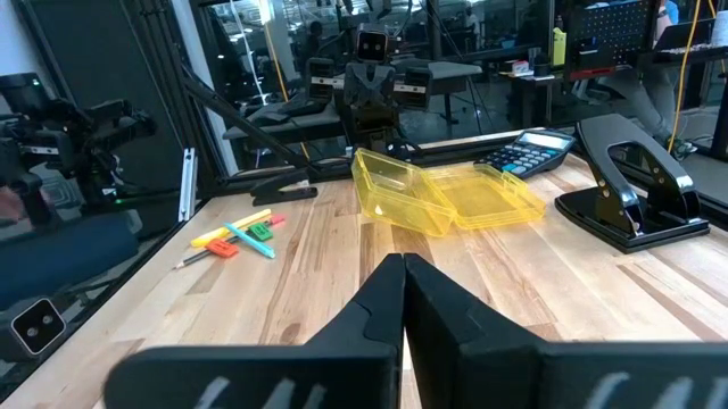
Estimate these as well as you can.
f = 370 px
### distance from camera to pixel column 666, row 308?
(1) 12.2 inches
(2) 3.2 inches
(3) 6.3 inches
1

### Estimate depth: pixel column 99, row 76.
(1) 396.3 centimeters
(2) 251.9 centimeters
2

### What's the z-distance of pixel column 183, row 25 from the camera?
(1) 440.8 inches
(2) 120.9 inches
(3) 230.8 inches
2

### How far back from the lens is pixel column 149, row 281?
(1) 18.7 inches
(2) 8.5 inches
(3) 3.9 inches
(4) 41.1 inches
1

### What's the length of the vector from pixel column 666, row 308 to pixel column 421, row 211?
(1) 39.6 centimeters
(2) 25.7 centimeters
2

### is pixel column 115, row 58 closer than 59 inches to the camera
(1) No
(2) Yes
1

